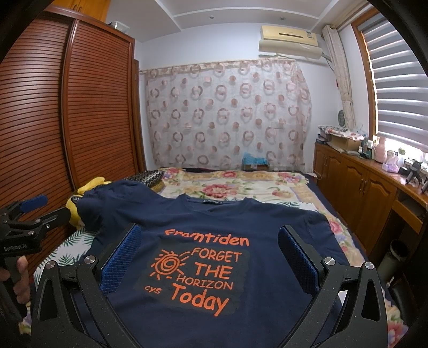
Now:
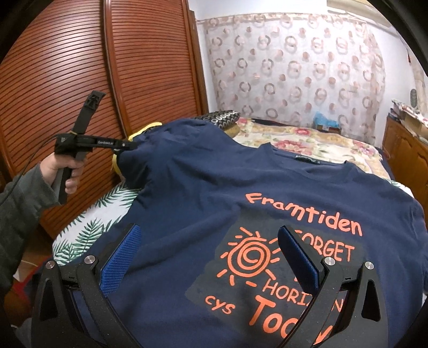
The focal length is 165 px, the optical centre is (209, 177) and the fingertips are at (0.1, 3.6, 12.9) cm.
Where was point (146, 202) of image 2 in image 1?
[102, 240]
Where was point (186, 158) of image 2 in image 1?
[124, 210]
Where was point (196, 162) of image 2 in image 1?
[131, 212]
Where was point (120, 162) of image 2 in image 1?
[80, 212]
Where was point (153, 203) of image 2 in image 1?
[106, 241]
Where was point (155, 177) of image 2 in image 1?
[106, 223]
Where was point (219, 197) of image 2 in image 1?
[147, 234]
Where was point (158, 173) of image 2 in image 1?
[107, 220]
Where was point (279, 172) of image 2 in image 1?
[187, 214]
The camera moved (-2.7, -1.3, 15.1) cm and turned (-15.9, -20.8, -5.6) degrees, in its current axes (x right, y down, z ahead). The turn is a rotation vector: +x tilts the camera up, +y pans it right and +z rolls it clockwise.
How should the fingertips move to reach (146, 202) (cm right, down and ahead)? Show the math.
Same point in image 1: (102, 240)
Lens distortion: too large to triangulate
Depth by eye ≈ 24.9 cm
Right of the camera ≈ -10.0 cm
Down from the camera ≈ 4.0 cm
From the fingertips = (right, down, depth) − fingertips = (-10.0, 4.0, 24.9) − (0.1, 3.6, 12.9) = (-10.1, 0.4, 12.0) cm
Between the fingers? no
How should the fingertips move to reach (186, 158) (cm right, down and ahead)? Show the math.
Same point in image 1: (124, 210)
Lens distortion: too large to triangulate
Depth by eye ≈ 28.3 cm
Right of the camera = (x − centre x) × depth ÷ focal length = (186 − 209) × 28.3 ÷ 165 = -3.9 cm
Down from the camera = (y − centre y) × depth ÷ focal length = (158 − 177) × 28.3 ÷ 165 = -3.3 cm
From the fingertips = (right, down, depth) − fingertips = (-3.9, -3.3, 28.3) − (0.1, 3.6, 12.9) = (-4.0, -6.9, 15.4) cm
Between the fingers? no
